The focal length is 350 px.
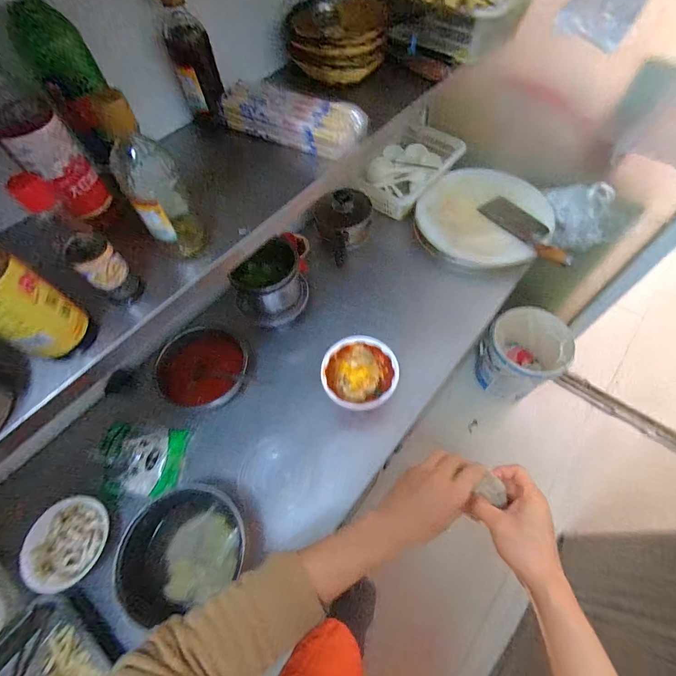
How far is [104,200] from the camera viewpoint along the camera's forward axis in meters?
0.494

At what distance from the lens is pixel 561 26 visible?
760mm

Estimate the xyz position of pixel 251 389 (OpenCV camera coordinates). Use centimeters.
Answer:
(-19.8, 11.8, 80.8)

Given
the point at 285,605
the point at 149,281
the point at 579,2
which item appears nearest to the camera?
the point at 285,605

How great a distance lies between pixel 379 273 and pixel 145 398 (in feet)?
2.129

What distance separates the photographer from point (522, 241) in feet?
3.051

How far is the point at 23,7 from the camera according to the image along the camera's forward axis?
40.1 cm

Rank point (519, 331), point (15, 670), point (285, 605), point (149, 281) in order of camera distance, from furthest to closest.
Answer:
point (519, 331) → point (15, 670) → point (149, 281) → point (285, 605)

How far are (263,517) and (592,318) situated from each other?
1260mm

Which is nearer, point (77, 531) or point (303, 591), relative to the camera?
point (303, 591)

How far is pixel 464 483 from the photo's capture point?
0.418m

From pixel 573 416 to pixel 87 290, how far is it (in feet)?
5.810

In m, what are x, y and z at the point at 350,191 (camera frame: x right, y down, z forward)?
(0.034, -0.393, 0.948)

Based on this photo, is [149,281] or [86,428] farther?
[86,428]

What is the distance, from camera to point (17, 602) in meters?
0.572

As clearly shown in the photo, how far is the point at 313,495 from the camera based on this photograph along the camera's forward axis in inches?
29.25

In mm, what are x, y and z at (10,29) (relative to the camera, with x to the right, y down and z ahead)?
(-358, -337, 395)

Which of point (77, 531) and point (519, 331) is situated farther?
point (519, 331)

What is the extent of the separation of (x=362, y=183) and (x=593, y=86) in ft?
1.897

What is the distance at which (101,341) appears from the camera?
43.2cm

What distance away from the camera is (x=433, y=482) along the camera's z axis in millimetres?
419

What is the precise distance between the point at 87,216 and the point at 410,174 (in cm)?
93.1

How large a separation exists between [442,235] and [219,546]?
0.918m
